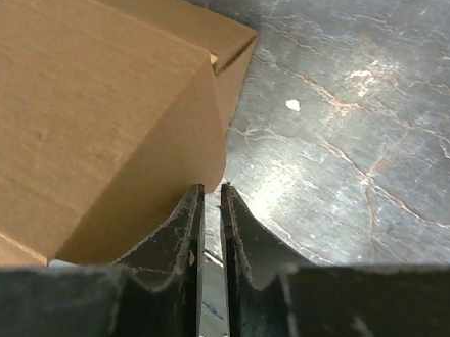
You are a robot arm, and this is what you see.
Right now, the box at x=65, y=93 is 63 millimetres from the gripper tips.
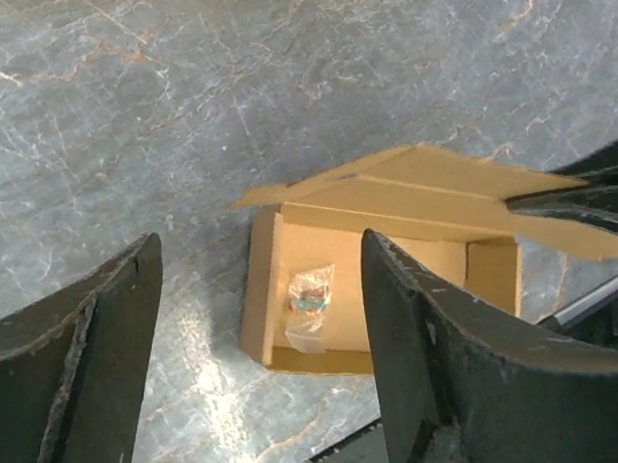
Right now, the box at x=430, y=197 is 136 millimetres from the gripper tips.
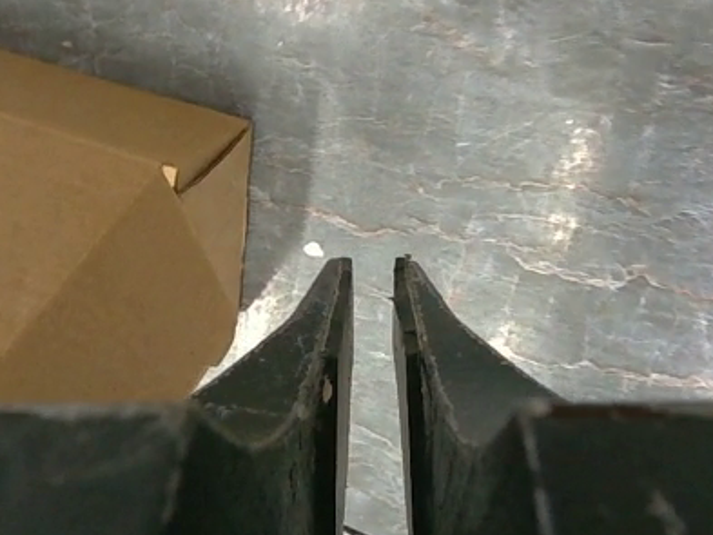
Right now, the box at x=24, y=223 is 88 millimetres from the gripper tips.
